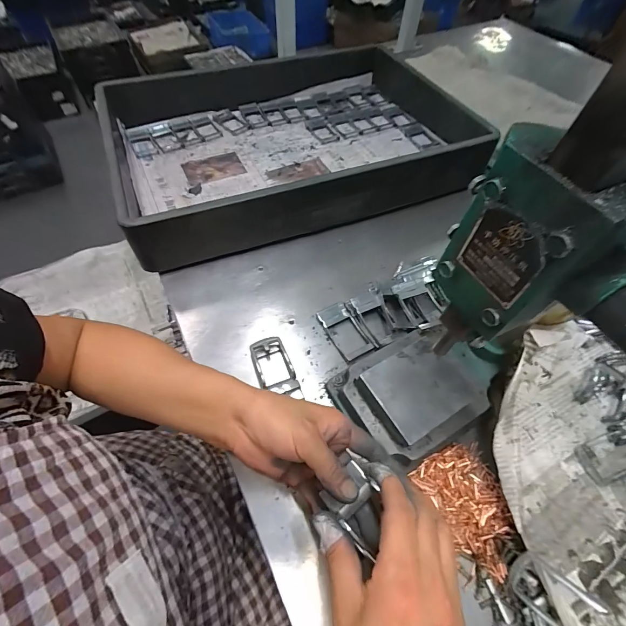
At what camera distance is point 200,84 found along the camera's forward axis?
0.568 m

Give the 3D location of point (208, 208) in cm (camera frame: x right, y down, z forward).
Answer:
(-11.9, -11.8, 36.7)

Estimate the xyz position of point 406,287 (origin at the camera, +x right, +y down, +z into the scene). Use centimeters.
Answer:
(10.9, -3.0, 38.1)

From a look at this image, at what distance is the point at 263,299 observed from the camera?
0.407 meters

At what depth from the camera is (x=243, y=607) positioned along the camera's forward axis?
36.5 centimetres

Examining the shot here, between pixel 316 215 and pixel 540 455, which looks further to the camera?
pixel 316 215

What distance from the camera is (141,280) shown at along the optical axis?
0.675 metres

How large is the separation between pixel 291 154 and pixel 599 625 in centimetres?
64.3

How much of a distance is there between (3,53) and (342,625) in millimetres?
2574

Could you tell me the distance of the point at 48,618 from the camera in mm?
154

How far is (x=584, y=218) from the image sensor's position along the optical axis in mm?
122

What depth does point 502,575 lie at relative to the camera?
0.847ft

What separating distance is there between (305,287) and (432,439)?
22.3cm

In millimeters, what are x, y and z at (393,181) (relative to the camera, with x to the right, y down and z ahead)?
(113, -185, 457)

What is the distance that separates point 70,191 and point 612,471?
2194 millimetres

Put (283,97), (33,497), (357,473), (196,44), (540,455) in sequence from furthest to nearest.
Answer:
1. (196,44)
2. (283,97)
3. (540,455)
4. (357,473)
5. (33,497)

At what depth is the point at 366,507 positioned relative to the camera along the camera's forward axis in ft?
0.764

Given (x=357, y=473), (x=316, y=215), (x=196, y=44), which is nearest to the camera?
(x=357, y=473)

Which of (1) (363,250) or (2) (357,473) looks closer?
(2) (357,473)

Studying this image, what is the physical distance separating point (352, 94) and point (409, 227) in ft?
1.261

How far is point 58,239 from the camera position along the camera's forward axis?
1.723 m

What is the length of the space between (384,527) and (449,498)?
13.6 centimetres

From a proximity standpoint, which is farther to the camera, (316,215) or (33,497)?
(316,215)
